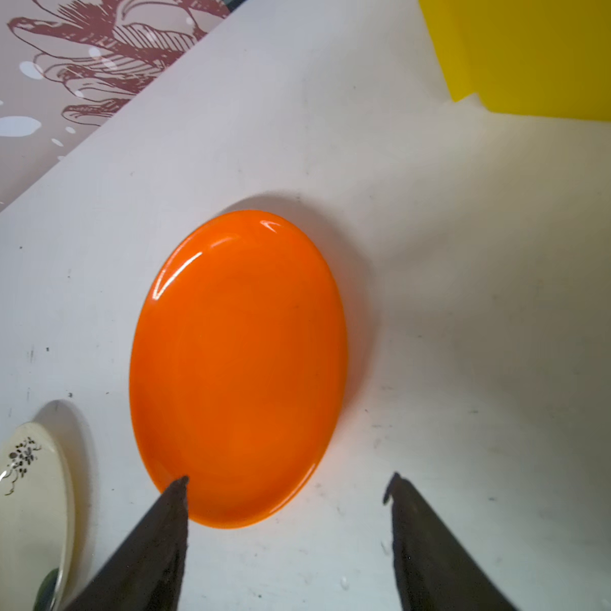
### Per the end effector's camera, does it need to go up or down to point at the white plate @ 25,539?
Down.

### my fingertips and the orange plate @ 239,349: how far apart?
10.4 centimetres.

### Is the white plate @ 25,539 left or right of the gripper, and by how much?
Left: 22.2 centimetres.

